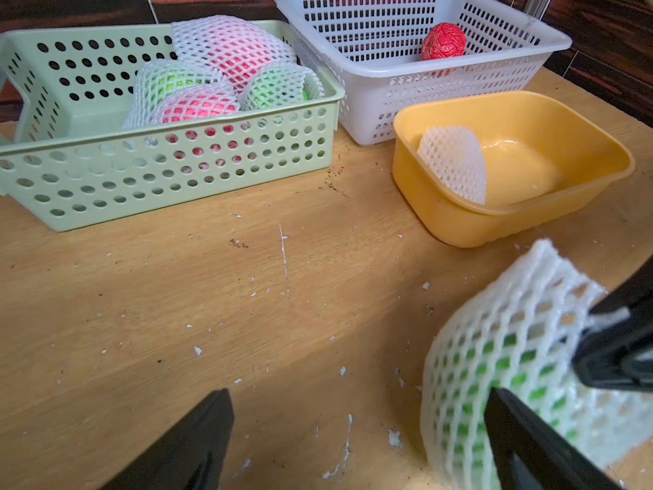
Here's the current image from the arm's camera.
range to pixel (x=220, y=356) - 0.21 metres
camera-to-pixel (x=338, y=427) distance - 0.18 metres
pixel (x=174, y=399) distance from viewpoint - 0.19 metres
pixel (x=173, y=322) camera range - 0.22 metres
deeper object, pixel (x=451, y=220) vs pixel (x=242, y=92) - Pixel (x=242, y=92)
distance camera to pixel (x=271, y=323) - 0.22 metres
